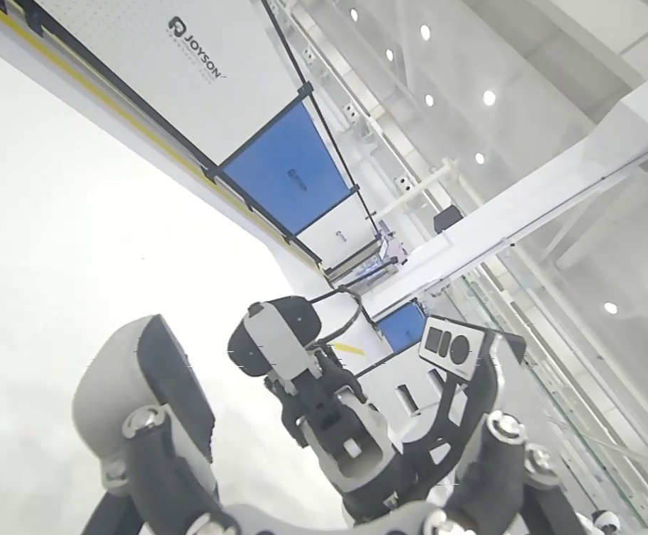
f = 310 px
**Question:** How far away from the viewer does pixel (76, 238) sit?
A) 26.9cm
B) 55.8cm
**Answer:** A

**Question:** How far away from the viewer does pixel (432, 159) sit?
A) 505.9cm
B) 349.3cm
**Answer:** A

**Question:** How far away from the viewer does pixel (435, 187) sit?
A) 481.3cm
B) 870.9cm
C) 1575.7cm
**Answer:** A

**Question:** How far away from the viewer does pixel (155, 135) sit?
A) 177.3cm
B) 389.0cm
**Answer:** A

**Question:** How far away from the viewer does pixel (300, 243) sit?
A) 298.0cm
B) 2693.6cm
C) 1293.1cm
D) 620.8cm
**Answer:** A

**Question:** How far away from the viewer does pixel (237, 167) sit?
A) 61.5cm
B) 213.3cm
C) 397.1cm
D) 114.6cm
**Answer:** B

